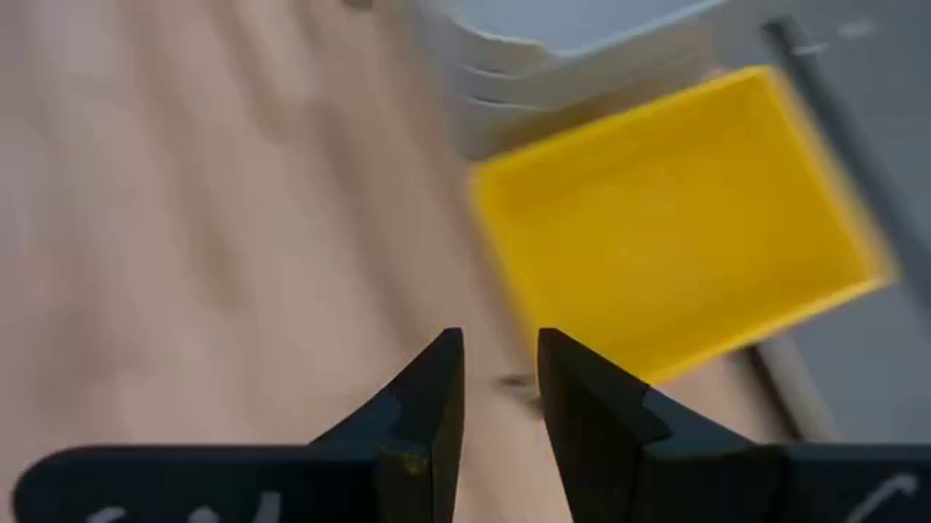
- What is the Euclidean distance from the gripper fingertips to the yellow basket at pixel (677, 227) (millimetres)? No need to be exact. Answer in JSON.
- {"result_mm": 212}
